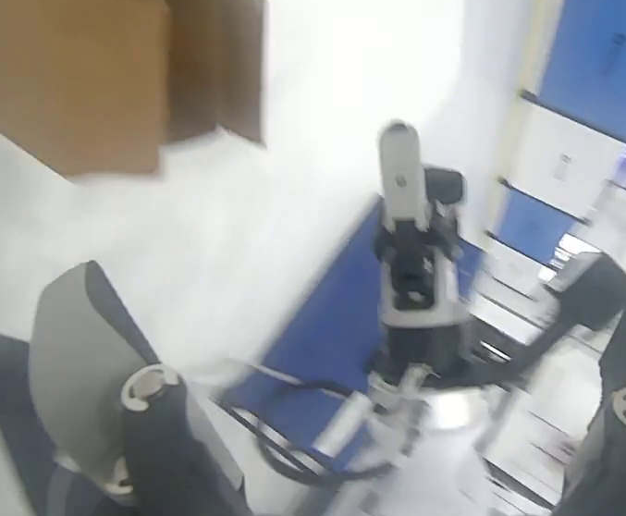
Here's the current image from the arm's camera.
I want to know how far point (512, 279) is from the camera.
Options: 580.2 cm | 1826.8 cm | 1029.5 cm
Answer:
580.2 cm
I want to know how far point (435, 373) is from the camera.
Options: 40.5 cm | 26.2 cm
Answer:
26.2 cm
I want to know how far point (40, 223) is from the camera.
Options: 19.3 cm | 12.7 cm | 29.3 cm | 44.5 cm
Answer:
29.3 cm
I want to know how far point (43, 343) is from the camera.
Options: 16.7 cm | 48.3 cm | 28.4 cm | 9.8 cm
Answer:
9.8 cm
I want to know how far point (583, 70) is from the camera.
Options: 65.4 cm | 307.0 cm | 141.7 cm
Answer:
307.0 cm
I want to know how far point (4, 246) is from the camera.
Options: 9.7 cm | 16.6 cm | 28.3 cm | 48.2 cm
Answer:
28.3 cm
